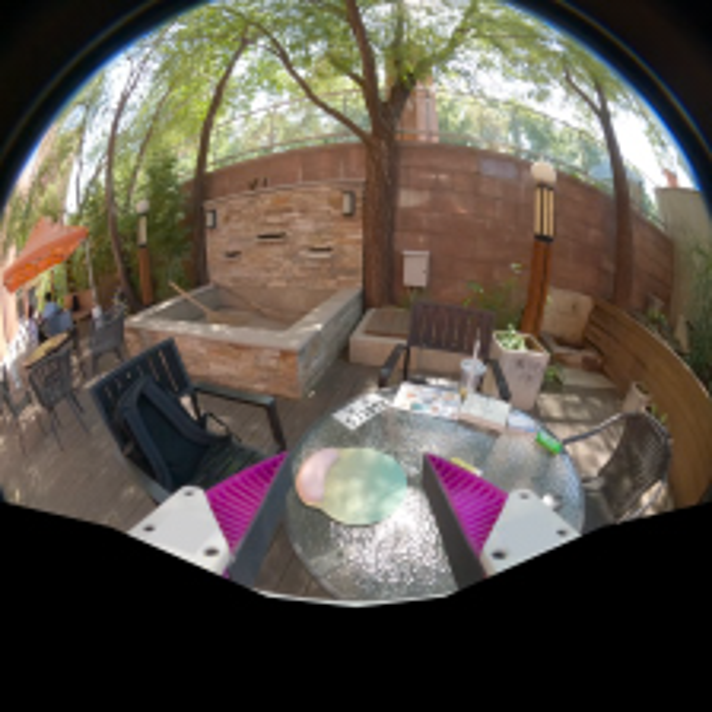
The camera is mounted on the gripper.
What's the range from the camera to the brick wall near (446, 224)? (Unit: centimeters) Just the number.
307
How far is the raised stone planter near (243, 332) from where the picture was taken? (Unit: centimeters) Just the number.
216
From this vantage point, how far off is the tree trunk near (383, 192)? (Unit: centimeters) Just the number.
280
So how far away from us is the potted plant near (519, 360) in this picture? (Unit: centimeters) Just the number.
177
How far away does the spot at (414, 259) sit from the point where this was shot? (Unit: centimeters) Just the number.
325
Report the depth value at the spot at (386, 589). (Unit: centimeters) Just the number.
35
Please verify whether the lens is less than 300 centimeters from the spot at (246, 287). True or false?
false
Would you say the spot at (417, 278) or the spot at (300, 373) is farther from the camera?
spot at (417, 278)
